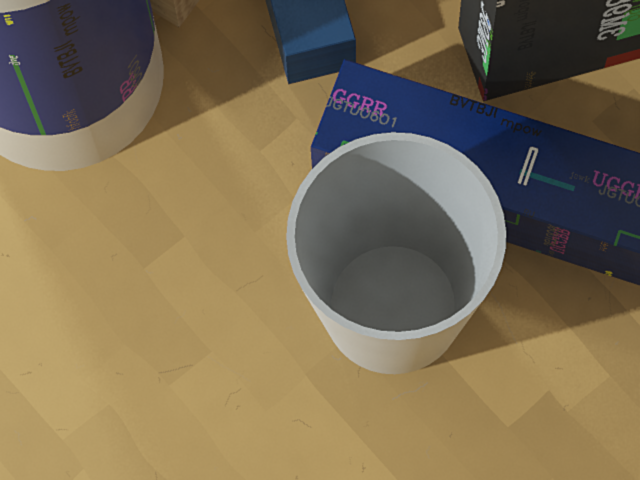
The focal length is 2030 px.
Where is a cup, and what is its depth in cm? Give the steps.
Position in the image: (395, 247)
Opposite edges: (327, 330), (458, 151)
Size in the image = √((458 − 327)² + (330 − 151)²) = 222 px
Physical size ≈ 8.4 cm
Depth = focal length × physical size ÷ size in the image = 2030 × 8.4 ÷ 222 = 76.8 cm
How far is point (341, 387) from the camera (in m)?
0.82
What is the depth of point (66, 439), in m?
0.82
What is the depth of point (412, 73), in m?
0.87
